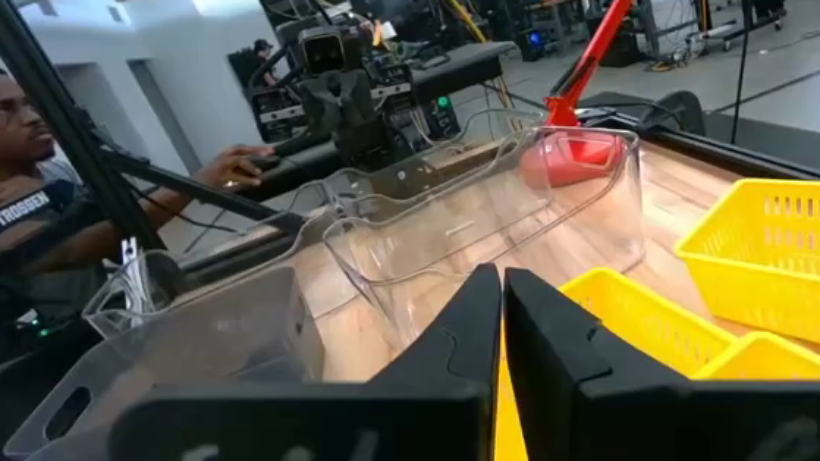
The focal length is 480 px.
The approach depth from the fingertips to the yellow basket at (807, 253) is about 212 mm.
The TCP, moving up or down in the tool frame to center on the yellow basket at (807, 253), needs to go 101 mm down.
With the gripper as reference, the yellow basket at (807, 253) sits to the right.
